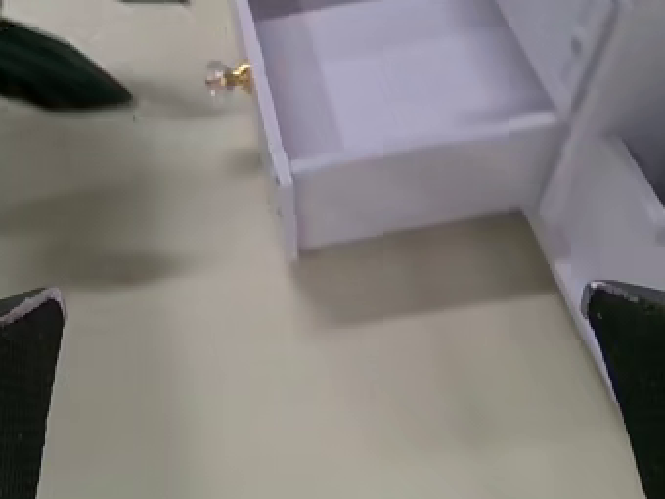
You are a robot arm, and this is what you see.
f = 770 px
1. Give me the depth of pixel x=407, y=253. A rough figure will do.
I'd estimate 30 centimeters.
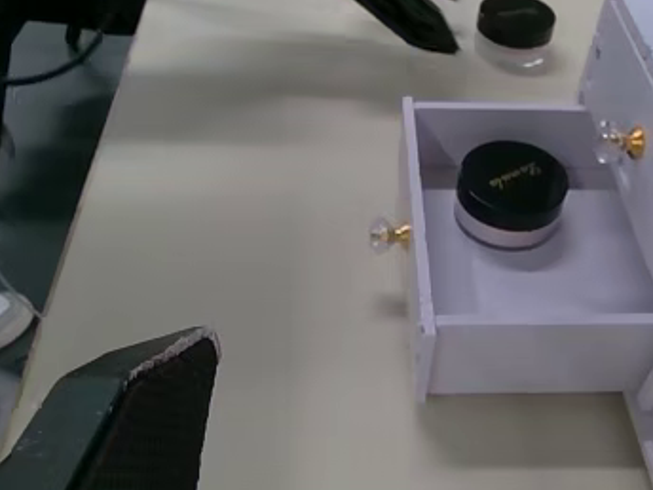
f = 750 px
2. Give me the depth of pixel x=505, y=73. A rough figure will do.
I'd estimate 48 centimeters.
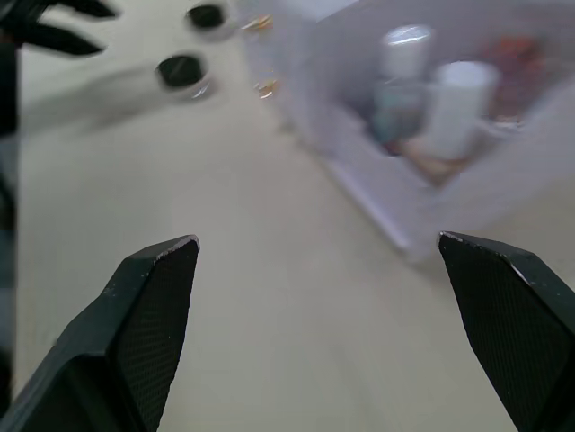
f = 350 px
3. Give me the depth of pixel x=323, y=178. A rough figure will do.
I'd estimate 29 centimeters.
